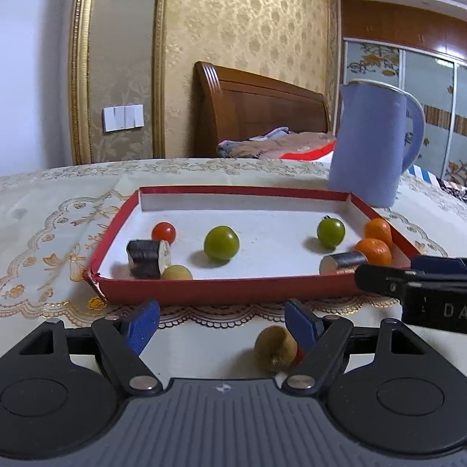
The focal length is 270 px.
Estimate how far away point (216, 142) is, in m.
1.19
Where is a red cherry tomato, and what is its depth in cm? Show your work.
Location: (163, 232)
Endpoints: (152, 229), (175, 234)
Size in the image = √((175 − 152)² + (234 − 229)²) = 24 px
True size ≈ 2.5 cm
Depth = focal length × true size / size in the image = 270 × 2.5 / 24 = 28.1 cm
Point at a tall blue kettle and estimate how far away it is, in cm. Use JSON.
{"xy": [365, 144], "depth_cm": 40.9}
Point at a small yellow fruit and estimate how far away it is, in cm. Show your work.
Location: (177, 272)
Endpoints: (163, 272), (190, 272)
Size in the image = 190 − 163 = 27 px
True size ≈ 2.2 cm
Depth = focal length × true size / size in the image = 270 × 2.2 / 27 = 22.0 cm
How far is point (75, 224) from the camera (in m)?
0.33
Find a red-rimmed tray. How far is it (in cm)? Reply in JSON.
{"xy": [225, 289], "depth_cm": 19.6}
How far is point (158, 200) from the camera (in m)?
0.35
